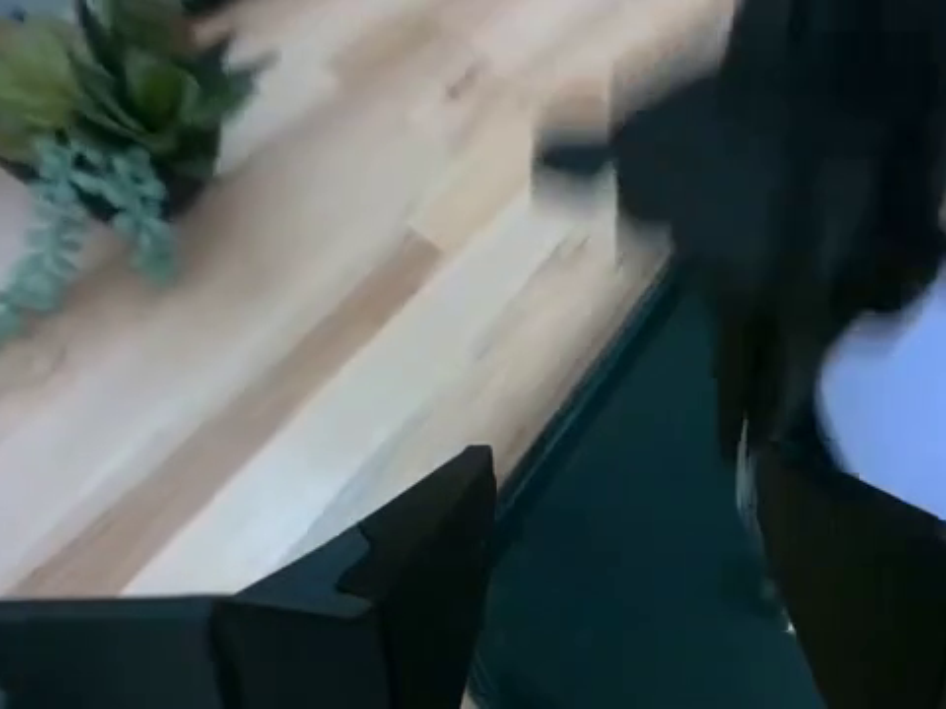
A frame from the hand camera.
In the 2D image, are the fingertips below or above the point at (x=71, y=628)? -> Above.
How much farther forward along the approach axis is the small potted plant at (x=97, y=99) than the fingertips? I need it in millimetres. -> 196 millimetres.
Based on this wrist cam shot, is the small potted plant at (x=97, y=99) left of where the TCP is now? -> Yes.
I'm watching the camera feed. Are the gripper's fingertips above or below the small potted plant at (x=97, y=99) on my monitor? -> Below.
